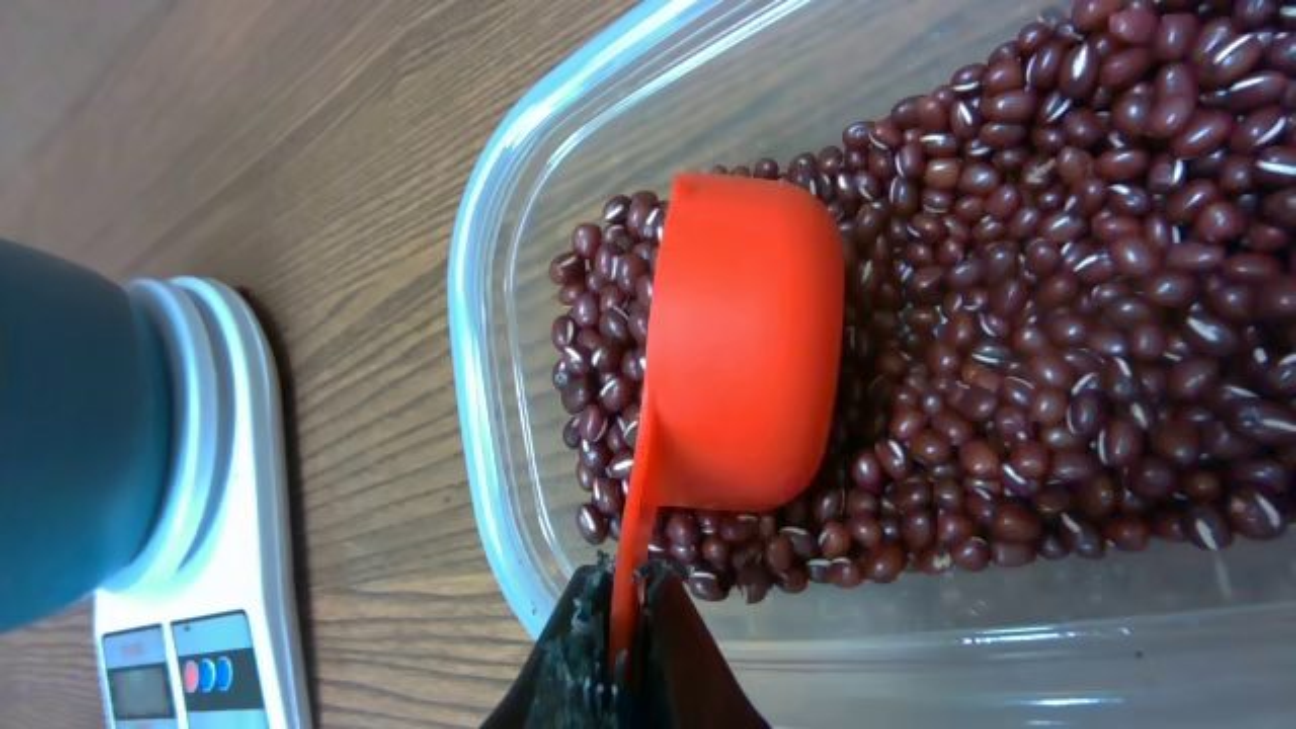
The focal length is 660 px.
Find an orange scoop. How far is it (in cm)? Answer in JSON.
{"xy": [744, 325], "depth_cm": 9.6}
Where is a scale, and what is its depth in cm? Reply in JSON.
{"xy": [195, 610], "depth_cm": 28.0}
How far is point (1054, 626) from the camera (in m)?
0.135
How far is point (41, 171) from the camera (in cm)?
52.0
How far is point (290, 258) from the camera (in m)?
0.307
